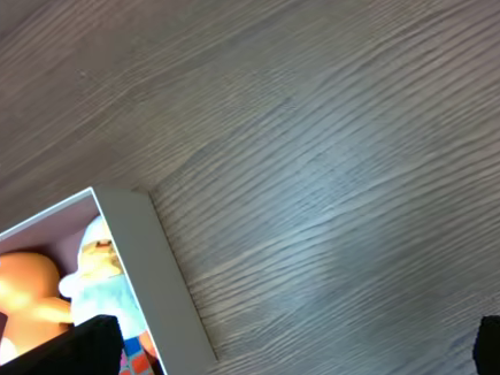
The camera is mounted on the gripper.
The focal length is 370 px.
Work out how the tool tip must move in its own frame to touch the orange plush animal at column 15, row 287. left 27.1 centimeters, then down 15.5 centimeters, then forward 21.9 centimeters
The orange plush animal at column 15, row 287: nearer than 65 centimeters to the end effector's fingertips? yes
